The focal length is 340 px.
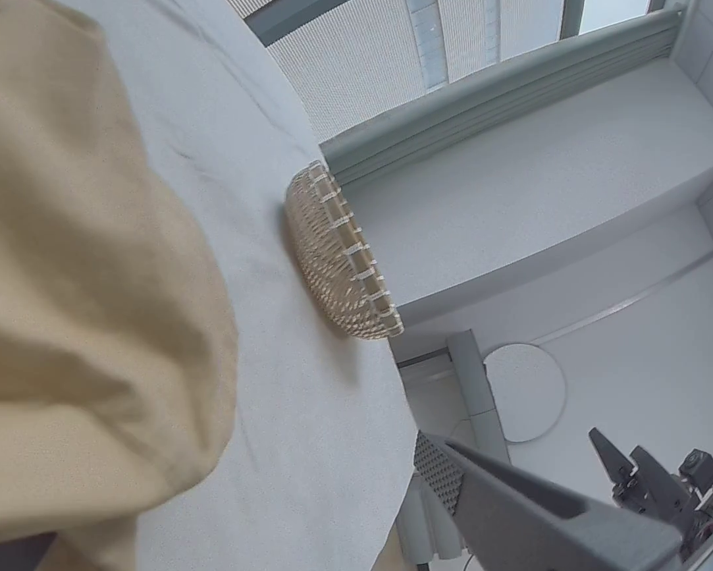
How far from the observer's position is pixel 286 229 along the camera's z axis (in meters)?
0.430

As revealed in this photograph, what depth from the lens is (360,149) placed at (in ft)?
5.638

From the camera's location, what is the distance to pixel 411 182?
6.533ft

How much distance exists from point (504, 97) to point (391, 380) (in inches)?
67.60

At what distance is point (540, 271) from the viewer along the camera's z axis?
2.357 m

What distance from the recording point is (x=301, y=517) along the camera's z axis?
0.790 feet

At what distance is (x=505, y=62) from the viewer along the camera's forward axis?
1.579 m

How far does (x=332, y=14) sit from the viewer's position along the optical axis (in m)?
1.104

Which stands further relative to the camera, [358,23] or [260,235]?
[358,23]

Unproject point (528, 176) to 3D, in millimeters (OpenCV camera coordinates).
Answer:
(999, -587, 1880)

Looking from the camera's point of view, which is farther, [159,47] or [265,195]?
[265,195]

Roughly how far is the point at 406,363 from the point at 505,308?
2.620 ft

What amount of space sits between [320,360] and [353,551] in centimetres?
20.9

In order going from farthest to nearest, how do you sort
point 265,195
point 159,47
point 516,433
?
point 516,433
point 265,195
point 159,47

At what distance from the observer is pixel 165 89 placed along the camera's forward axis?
25.6 centimetres

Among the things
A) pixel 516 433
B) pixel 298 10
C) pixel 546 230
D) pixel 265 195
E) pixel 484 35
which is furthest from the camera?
pixel 516 433

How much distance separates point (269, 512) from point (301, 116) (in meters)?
1.198

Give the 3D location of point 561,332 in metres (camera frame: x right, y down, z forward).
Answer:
(1.470, 0.331, 2.365)

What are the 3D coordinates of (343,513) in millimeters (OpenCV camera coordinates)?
(-1, 229, 315)

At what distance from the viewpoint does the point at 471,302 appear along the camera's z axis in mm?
2476

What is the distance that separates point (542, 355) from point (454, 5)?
2164 mm

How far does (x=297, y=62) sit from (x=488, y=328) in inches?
81.09

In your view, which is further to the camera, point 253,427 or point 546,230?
point 546,230
